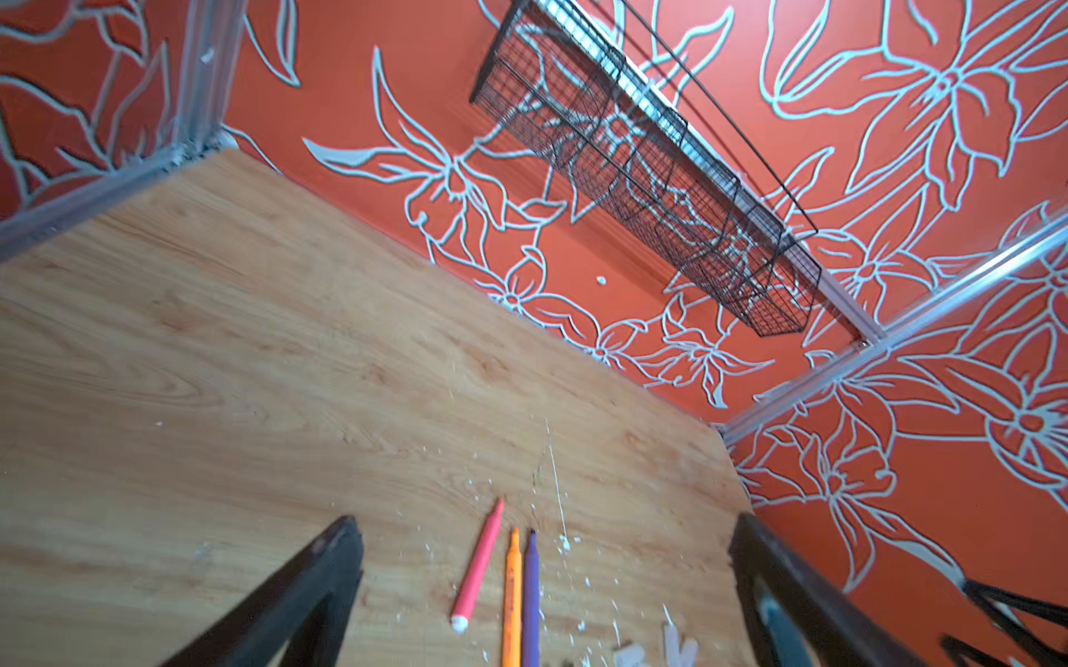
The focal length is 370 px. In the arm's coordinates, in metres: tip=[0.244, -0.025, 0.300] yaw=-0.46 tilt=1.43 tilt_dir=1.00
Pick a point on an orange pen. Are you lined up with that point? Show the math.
Orange pen: at (513, 563)
Going straight down, the gripper lands: below the picture
Error right in the picture ≈ 0.169 m
Error up in the picture ≈ 0.122 m
Picture right, in the arm's axes = (cos(yaw), sin(yaw)) = (cos(-0.46), sin(-0.46)) = (0.896, -0.444)
Picture up, in the arm's axes = (-sin(yaw), cos(yaw)) = (0.444, 0.896)
Move = error right · picture right + error up · picture up = 0.169 · (0.896, -0.444) + 0.122 · (0.444, 0.896) = (0.206, 0.034) m
Goal = tip + move = (0.244, -0.025) + (0.206, 0.034) = (0.450, 0.009) m
Distance to move = √(0.206² + 0.034²) = 0.209 m
Lined up (within 0.02 m)? 0.209 ≥ 0.02, so no
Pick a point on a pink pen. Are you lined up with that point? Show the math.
Pink pen: at (476, 571)
Going straight down, the gripper lands: below the picture
Error right in the picture ≈ 0.127 m
Error up in the picture ≈ 0.106 m
Picture right, in the arm's axes = (cos(yaw), sin(yaw)) = (cos(-0.46), sin(-0.46)) = (0.896, -0.444)
Picture up, in the arm's axes = (-sin(yaw), cos(yaw)) = (0.444, 0.896)
Move = error right · picture right + error up · picture up = 0.127 · (0.896, -0.444) + 0.106 · (0.444, 0.896) = (0.161, 0.039) m
Goal = tip + move = (0.244, -0.025) + (0.161, 0.039) = (0.405, 0.014) m
Distance to move = √(0.161² + 0.039²) = 0.166 m
Lined up (within 0.02 m)? 0.166 ≥ 0.02, so no
